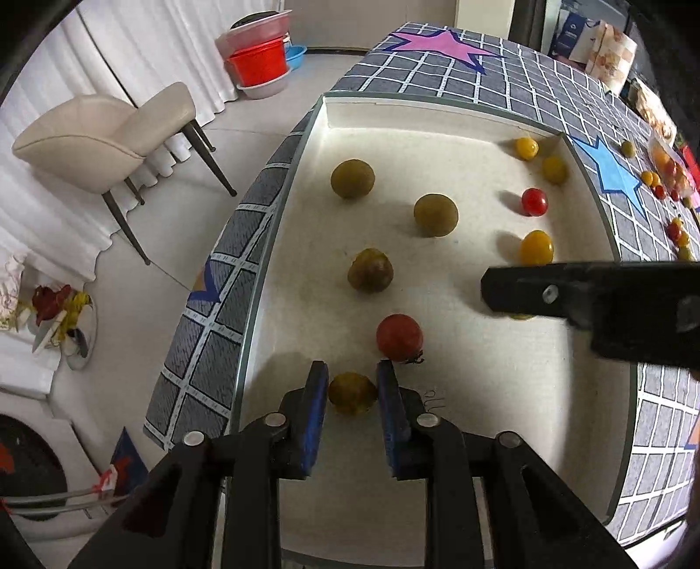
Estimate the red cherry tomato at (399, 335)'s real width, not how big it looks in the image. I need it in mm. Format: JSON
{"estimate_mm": 21}
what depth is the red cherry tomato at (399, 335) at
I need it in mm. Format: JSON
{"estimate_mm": 118}
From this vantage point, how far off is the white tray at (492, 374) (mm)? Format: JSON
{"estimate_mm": 123}
